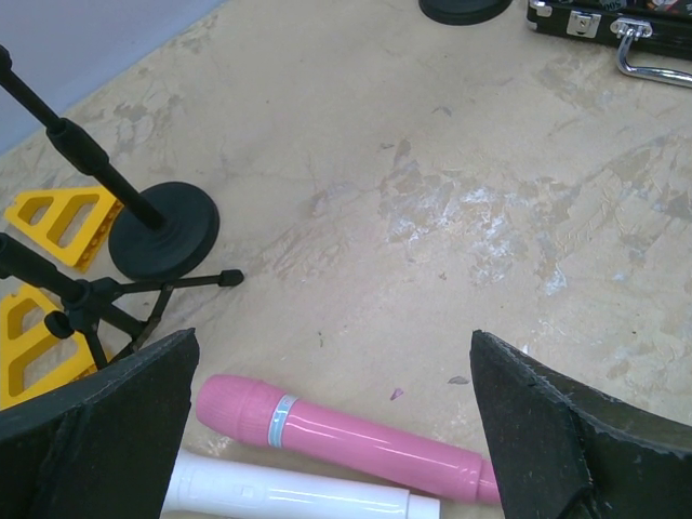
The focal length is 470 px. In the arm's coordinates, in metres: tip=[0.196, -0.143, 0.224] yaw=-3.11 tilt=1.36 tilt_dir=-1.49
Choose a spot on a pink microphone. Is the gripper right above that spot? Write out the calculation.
Pink microphone: at (347, 438)
Where the gripper would land: (398, 435)
Gap right in the picture: about -0.034 m
Gap up in the picture: about -0.002 m
Picture right, in the arm's axes = (cos(yaw), sin(yaw)) = (cos(-3.11), sin(-3.11)) = (-1.000, -0.032)
Picture up, in the arm's axes = (-sin(yaw), cos(yaw)) = (0.032, -1.000)
Move = gap right * picture right + gap up * picture up = -0.034 * (-1.000, -0.032) + (-0.002) * (0.032, -1.000) = (0.034, 0.003) m
Goal = tip + move = (0.196, -0.143) + (0.034, 0.003) = (0.230, -0.140) m
Length of the move = sqrt(0.034^2 + 0.003^2) = 0.034 m
Lined up (within 0.02 m)? 0.034 >= 0.02, so no
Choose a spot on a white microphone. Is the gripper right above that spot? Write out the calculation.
White microphone: at (282, 495)
Where the gripper would land: (398, 435)
Gap right in the picture: about -0.076 m
Gap up in the picture: about -0.037 m
Picture right, in the arm's axes = (cos(yaw), sin(yaw)) = (cos(-3.11), sin(-3.11)) = (-1.000, -0.032)
Picture up, in the arm's axes = (-sin(yaw), cos(yaw)) = (0.032, -1.000)
Move = gap right * picture right + gap up * picture up = -0.076 * (-1.000, -0.032) + (-0.037) * (0.032, -1.000) = (0.075, 0.039) m
Goal = tip + move = (0.196, -0.143) + (0.075, 0.039) = (0.271, -0.104) m
Length of the move = sqrt(0.075^2 + 0.039^2) = 0.085 m
Lined up (within 0.02 m)? 0.085 >= 0.02, so no
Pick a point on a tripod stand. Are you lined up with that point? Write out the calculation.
Tripod stand: at (88, 297)
Where the gripper would land: (398, 435)
Gap right in the picture: about -0.204 m
Gap up in the picture: about 0.084 m
Picture right, in the arm's axes = (cos(yaw), sin(yaw)) = (cos(-3.11), sin(-3.11)) = (-1.000, -0.032)
Picture up, in the arm's axes = (-sin(yaw), cos(yaw)) = (0.032, -1.000)
Move = gap right * picture right + gap up * picture up = -0.204 * (-1.000, -0.032) + 0.084 * (0.032, -1.000) = (0.207, -0.077) m
Goal = tip + move = (0.196, -0.143) + (0.207, -0.077) = (0.403, -0.220) m
Length of the move = sqrt(0.207^2 + (-0.077)^2) = 0.221 m
Lined up (within 0.02 m)? 0.221 >= 0.02, so no
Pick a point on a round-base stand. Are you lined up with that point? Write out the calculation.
Round-base stand: at (168, 229)
Where the gripper would land: (398, 435)
Gap right in the picture: about -0.212 m
Gap up in the picture: about 0.190 m
Picture right, in the arm's axes = (cos(yaw), sin(yaw)) = (cos(-3.11), sin(-3.11)) = (-1.000, -0.032)
Picture up, in the arm's axes = (-sin(yaw), cos(yaw)) = (0.032, -1.000)
Move = gap right * picture right + gap up * picture up = -0.212 * (-1.000, -0.032) + 0.190 * (0.032, -1.000) = (0.218, -0.183) m
Goal = tip + move = (0.196, -0.143) + (0.218, -0.183) = (0.414, -0.326) m
Length of the move = sqrt(0.218^2 + (-0.183)^2) = 0.285 m
Lined up (within 0.02 m)? 0.285 >= 0.02, so no
